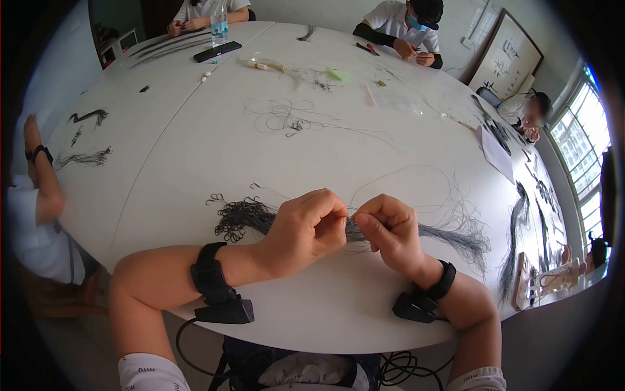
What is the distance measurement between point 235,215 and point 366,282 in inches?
8.17

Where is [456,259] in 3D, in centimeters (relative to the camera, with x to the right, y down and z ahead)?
(27.2, 11.8, 28.7)

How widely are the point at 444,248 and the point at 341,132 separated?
0.953 ft

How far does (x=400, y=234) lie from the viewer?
0.681 feet

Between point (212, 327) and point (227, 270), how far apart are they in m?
0.114

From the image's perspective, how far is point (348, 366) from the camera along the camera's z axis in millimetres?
276

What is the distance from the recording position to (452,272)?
0.206m

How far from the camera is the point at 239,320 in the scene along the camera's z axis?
181mm

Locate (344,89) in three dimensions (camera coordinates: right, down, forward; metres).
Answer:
(0.080, -0.265, 0.439)

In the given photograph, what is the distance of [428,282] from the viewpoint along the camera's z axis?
21.0cm

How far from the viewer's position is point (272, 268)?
0.620ft

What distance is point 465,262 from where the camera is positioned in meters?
0.285

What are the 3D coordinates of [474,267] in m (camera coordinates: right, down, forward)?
(0.330, 0.144, 0.283)

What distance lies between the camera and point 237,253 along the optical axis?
19.4 cm

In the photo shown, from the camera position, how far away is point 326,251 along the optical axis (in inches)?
7.75
